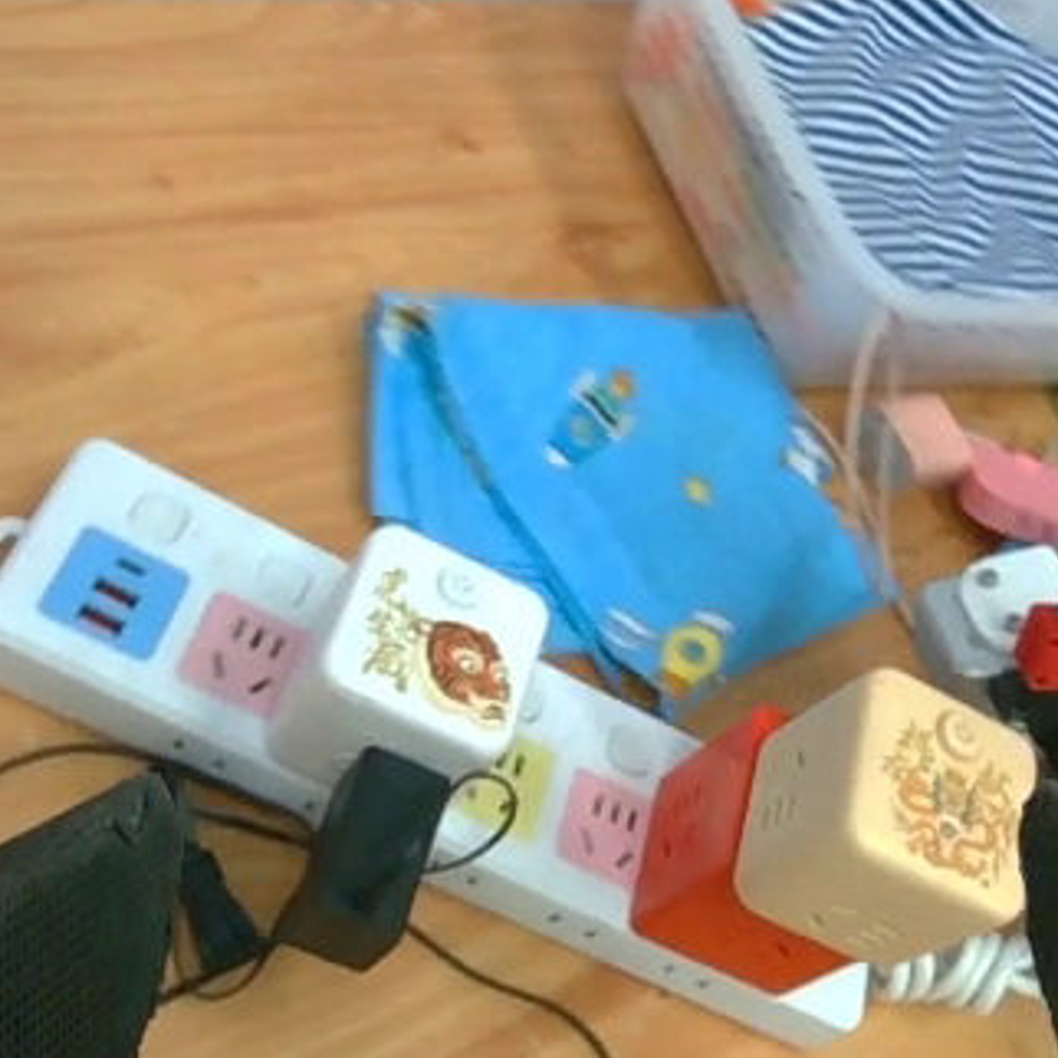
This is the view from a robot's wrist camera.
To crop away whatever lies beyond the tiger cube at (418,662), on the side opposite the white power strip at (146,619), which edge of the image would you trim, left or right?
right

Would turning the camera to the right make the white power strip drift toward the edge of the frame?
yes

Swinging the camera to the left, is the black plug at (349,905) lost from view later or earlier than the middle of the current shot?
later

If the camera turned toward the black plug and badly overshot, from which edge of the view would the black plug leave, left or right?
right

